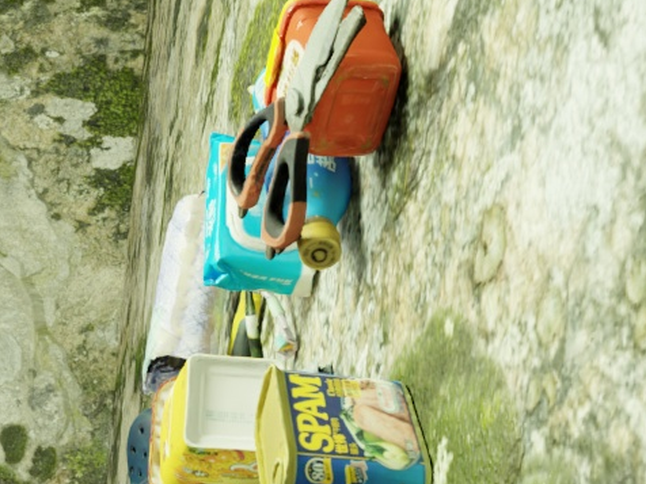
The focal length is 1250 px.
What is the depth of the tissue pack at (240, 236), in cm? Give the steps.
Edge pixels: (231, 136), (231, 290)
Physical size: about 12.6 cm
Size in the image = 290 - 136 = 154 px
Distance = focal length * physical size / size in the image = 1250 * 12.6 / 154 = 102.3 cm
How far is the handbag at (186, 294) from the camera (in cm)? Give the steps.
Edge pixels: (198, 194), (172, 376)
Physical size: about 18.8 cm
Size in the image = sqrt((198 - 172)^2 + (376 - 194)^2) = 184 px
Distance = focal length * physical size / size in the image = 1250 * 18.8 / 184 = 127.7 cm
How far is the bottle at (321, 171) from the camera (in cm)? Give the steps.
Edge pixels: (260, 73), (330, 267)
Physical size: about 15.4 cm
Size in the image = sqrt((330 - 260)^2 + (267 - 73)^2) = 206 px
Distance = focal length * physical size / size in the image = 1250 * 15.4 / 206 = 93.4 cm
